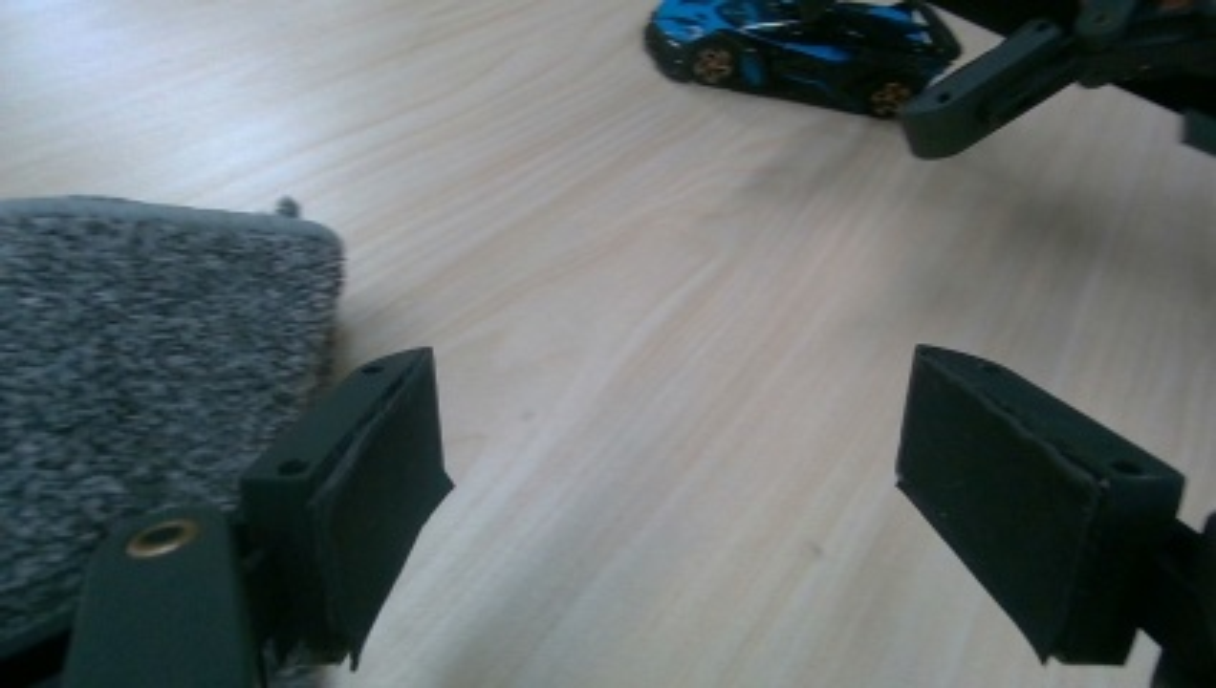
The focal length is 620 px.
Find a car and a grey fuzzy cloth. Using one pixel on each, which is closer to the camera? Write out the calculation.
Car: at (850, 55), depth ~ 29.2 cm
Grey fuzzy cloth: at (170, 302), depth ~ 13.4 cm
Comparison: 13.4 < 29.2
Closer to the camera: grey fuzzy cloth
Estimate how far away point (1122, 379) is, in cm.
22.5
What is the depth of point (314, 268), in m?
0.15
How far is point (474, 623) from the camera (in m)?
0.14
